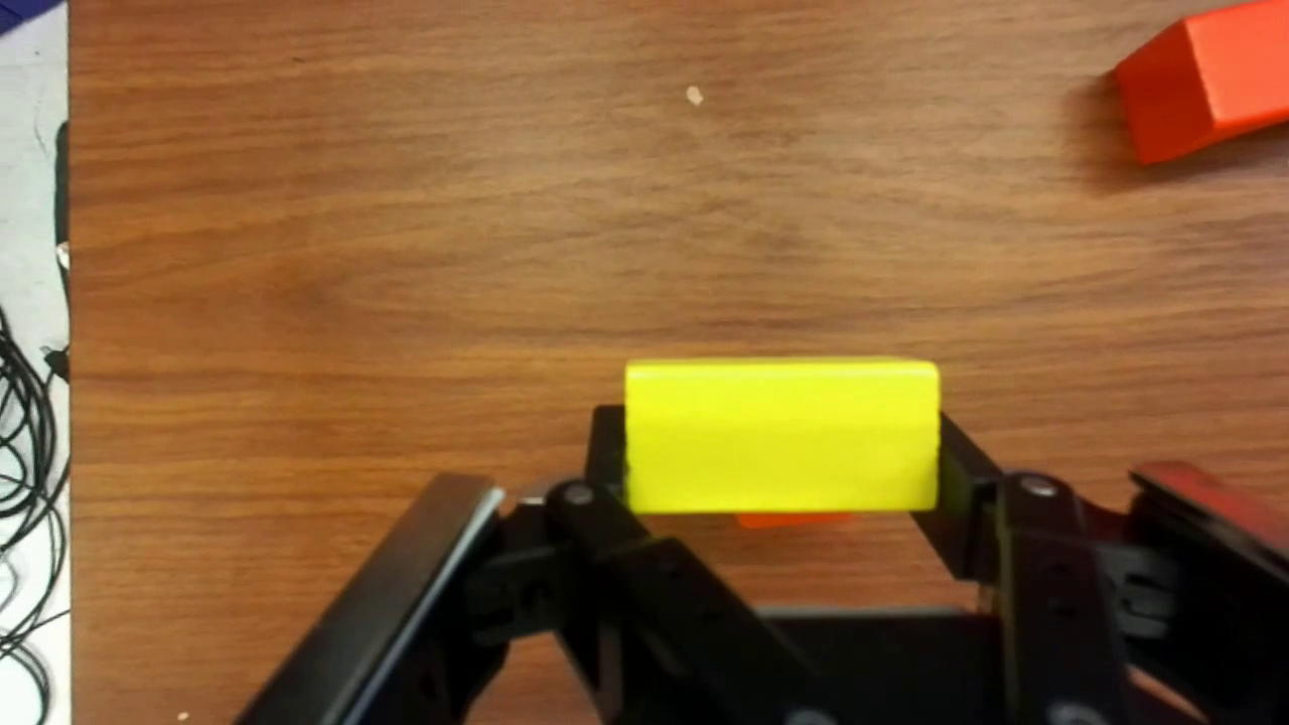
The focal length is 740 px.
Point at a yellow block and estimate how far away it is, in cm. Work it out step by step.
Pixel: (762, 436)
Opposite edges: (626, 436), (938, 434)
Size in pixels = √((938 - 626)² + (436 - 434)²) = 312 px
Actual size ≈ 6.0 cm
Depth = focal length · actual size / size in pixels = 740 · 6.0 / 312 = 14.2 cm
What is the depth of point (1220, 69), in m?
0.182
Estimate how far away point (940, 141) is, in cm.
21.4
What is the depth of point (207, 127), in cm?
22.2
